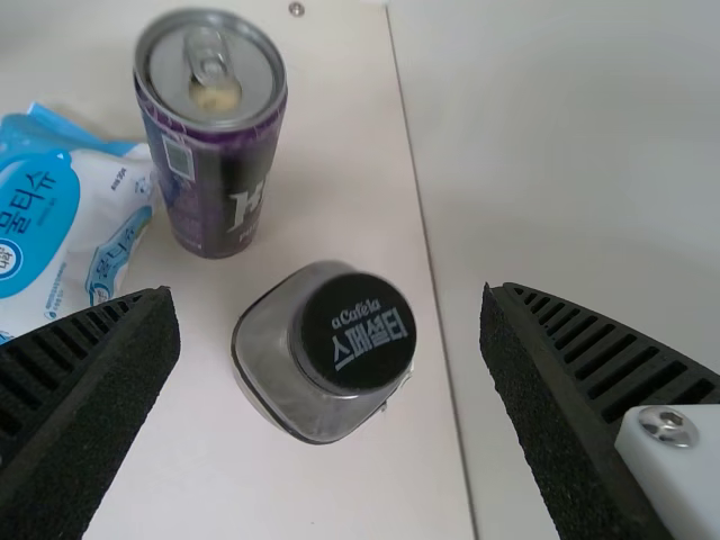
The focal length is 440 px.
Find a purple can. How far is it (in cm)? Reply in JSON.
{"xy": [210, 87], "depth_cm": 16.2}
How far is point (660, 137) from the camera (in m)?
0.179
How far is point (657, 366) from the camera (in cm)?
7.7
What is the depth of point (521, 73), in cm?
24.9
